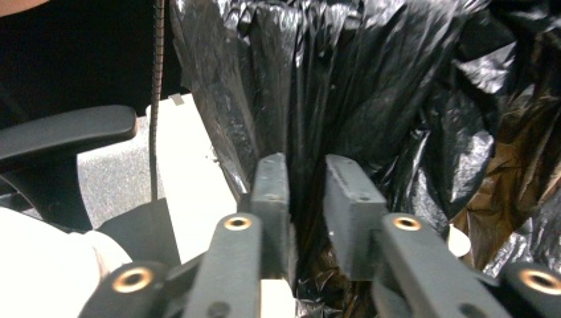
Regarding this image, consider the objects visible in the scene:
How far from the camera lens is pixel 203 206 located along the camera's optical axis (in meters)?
0.407

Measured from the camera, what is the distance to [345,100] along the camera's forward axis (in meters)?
0.109

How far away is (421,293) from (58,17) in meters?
1.325

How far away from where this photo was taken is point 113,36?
108.0 centimetres

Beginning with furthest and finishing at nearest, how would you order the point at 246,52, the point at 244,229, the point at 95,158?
the point at 95,158, the point at 246,52, the point at 244,229

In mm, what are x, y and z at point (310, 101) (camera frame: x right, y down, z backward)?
(11, -21, -107)

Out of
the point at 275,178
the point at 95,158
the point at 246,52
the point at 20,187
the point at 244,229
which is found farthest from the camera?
the point at 95,158

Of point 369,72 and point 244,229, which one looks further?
point 369,72

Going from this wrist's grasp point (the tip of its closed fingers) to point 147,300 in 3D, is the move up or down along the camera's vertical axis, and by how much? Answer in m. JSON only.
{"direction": "down", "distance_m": 0.020}

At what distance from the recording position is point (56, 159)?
421mm

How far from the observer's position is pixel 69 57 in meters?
1.080

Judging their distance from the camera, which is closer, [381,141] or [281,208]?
[281,208]

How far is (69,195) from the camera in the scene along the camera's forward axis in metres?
0.491

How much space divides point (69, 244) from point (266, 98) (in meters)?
0.331

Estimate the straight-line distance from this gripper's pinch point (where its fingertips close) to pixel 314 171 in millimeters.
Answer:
7

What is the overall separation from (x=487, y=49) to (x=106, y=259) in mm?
437

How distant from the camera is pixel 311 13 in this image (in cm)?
9.6

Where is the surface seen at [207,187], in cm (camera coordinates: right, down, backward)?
(-10.9, 4.3, -43.1)

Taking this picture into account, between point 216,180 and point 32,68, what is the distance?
1.091 m

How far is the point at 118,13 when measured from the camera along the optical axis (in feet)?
3.395

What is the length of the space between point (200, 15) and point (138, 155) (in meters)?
1.419

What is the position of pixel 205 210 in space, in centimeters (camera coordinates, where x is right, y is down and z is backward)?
(-10.4, 7.2, -40.2)

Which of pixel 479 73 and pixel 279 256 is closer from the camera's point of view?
pixel 279 256

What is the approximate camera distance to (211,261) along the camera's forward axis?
0.057 meters

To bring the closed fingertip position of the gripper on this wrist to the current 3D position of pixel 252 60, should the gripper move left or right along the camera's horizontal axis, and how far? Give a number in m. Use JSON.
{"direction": "left", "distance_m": 0.020}

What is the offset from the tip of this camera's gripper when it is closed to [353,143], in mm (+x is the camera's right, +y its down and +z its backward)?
(21, -13, -4)

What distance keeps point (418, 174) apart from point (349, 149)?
2.9 centimetres
